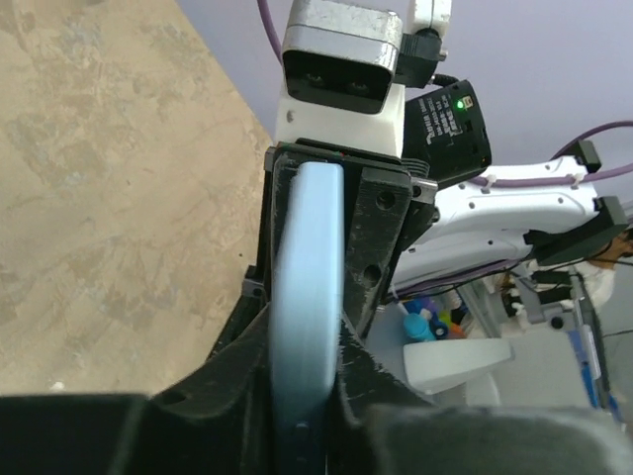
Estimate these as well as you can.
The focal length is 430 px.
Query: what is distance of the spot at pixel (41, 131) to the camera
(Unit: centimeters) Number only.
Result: 40.4
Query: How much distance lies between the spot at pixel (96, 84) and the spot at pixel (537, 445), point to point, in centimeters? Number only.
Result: 54.9
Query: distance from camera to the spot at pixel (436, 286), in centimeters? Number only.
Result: 85.1
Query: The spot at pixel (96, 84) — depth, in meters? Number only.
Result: 0.477
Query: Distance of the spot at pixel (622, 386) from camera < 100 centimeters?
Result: no
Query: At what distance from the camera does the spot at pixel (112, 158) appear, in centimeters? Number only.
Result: 46.1
